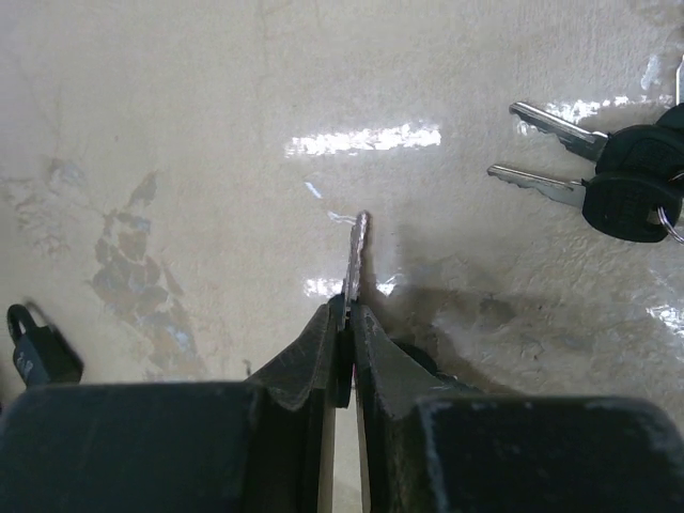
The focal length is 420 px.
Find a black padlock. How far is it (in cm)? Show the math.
Pixel: (44, 360)
Endpoints: (16, 366), (55, 335)
Apparent span = √((55 - 16)² + (366 - 335)²) = 50 px
Physical span ≈ 3.7 cm
Distance from the camera = focal length · physical span / apparent span = 420 · 3.7 / 50 = 31.1 cm
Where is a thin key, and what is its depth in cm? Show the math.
Pixel: (585, 143)
Endpoints: (510, 110), (602, 149)
Apparent span = √((602 - 510)² + (149 - 110)²) = 100 px
Physical span ≈ 3.0 cm
Distance from the camera = focal length · physical span / apparent span = 420 · 3.0 / 100 = 12.6 cm
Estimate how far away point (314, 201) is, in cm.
18.1
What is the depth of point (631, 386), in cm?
13.5
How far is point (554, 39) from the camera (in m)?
0.124
